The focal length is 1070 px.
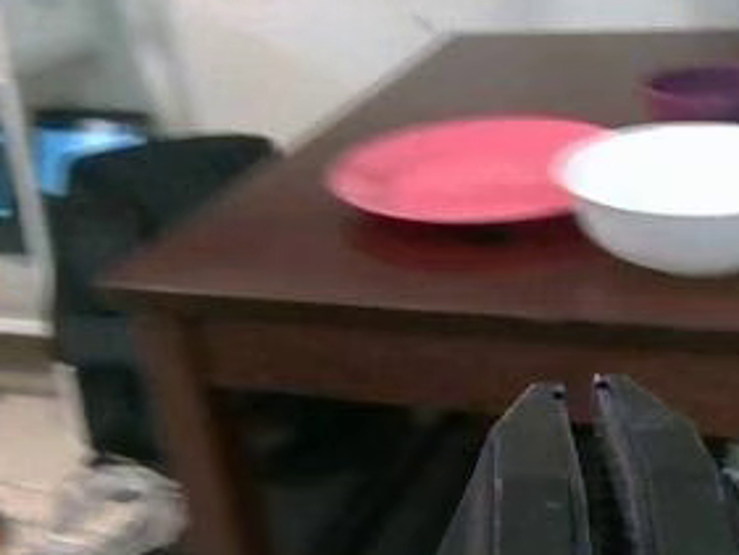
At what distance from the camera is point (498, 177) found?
0.703 metres

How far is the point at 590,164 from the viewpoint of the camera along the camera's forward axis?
581 mm

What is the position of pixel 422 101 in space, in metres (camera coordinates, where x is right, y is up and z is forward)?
(0.045, 0.146, 0.885)

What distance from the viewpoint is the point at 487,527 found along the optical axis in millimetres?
79

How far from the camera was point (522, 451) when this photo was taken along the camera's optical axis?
8.7 cm

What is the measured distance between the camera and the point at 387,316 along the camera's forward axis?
55.0cm

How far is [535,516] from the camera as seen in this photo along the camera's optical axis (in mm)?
79

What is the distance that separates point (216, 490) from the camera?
64.9cm

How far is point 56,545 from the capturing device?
1410mm

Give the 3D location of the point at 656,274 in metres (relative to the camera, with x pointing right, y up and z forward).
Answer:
(0.146, 0.001, 0.532)

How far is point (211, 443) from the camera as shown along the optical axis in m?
0.638
